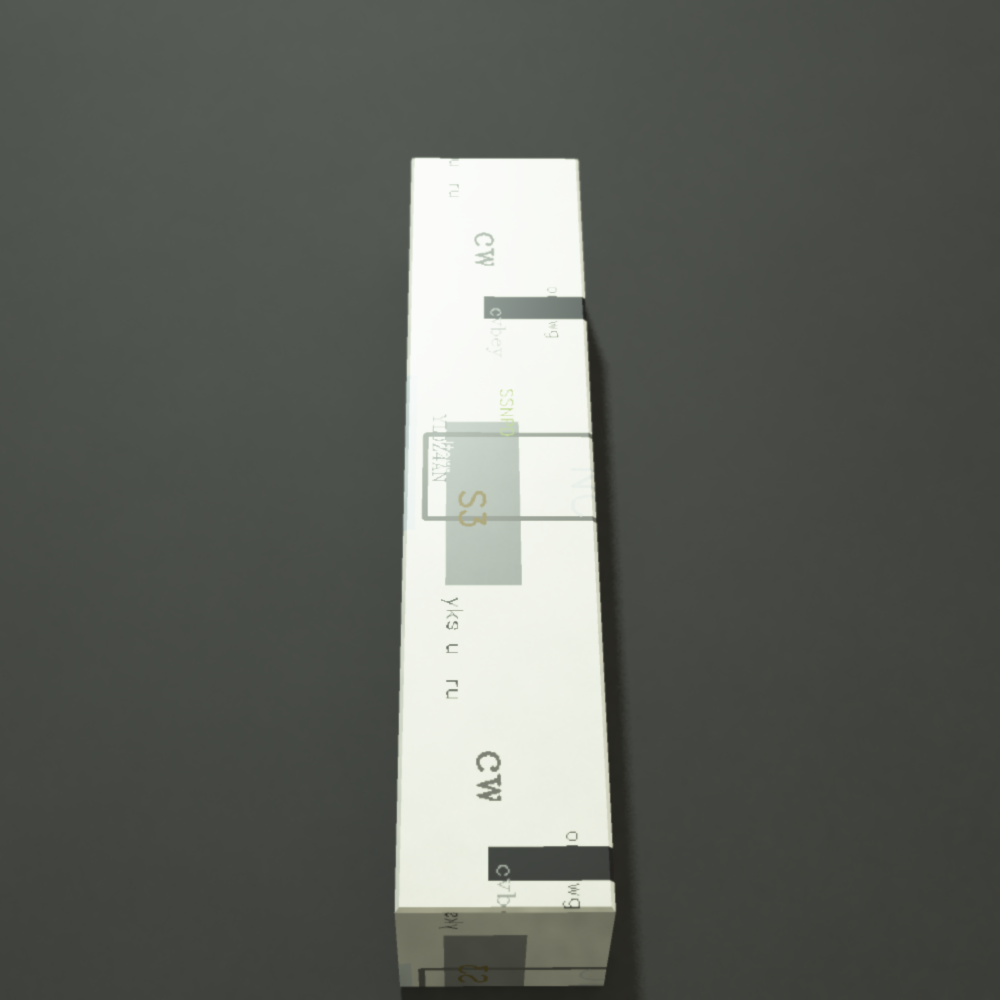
> Give me the range from the camera to the box seen at 500,591.
15.2in.
> Looking at this photo, is the surface at 515,614 or the surface at 564,240 farther from where the picture was taken?
The surface at 564,240.
> What is the Euclidean distance between the box seen at 500,591 and the surface at 815,502?
3.9in.
> Estimate the real-world distance between the surface at 520,571 and the surface at 515,614.
0.4in.
> distance from camera to the surface at 520,571?
15.3in.
> How far is the surface at 454,345 from where the picture was taken?
16.7in.
> Quick one: depth of the surface at 473,487?
15.8in.
